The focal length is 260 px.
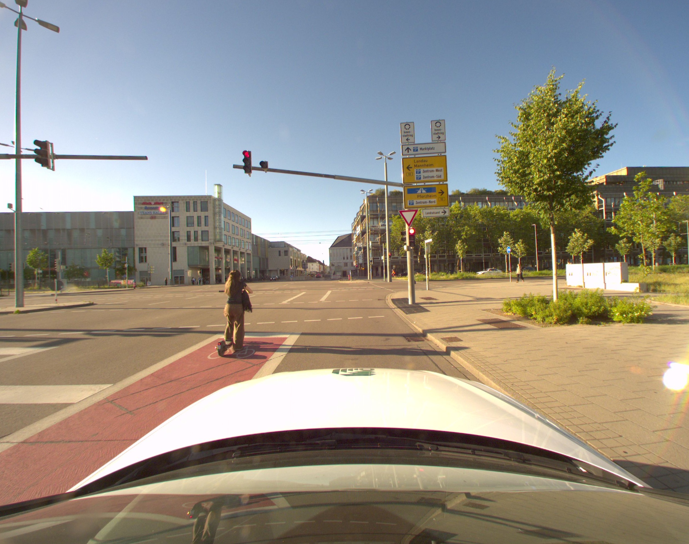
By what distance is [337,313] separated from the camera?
9.18m

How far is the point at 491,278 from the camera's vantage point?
2960cm

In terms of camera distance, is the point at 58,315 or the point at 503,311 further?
the point at 58,315

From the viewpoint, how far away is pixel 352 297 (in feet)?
47.2

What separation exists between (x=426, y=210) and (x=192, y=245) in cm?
6454

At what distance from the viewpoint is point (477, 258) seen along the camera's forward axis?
67.2 meters

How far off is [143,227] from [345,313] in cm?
7098

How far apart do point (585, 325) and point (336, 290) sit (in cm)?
1537

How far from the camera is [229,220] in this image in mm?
72422

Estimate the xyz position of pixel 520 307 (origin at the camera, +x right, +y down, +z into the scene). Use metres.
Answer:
(5.00, 1.00, 7.23)

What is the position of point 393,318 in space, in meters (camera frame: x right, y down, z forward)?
(1.56, 1.44, 8.15)

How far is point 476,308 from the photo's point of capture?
881 cm

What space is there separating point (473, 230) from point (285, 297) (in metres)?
49.3

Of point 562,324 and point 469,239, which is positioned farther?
point 469,239

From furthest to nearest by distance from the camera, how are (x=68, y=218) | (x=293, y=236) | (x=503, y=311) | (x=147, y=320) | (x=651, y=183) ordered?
1. (x=68, y=218)
2. (x=293, y=236)
3. (x=651, y=183)
4. (x=147, y=320)
5. (x=503, y=311)

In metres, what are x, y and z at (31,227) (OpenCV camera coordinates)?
(-70.40, -10.00, 60.06)

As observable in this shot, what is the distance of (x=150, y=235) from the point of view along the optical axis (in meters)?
61.5

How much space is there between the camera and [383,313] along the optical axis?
29.8 ft

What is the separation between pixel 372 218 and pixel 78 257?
2728 inches

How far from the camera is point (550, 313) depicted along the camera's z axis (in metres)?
6.20

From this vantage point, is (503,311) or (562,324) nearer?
(562,324)

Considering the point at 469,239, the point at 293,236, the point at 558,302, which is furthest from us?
the point at 469,239

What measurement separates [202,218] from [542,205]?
68.3 meters
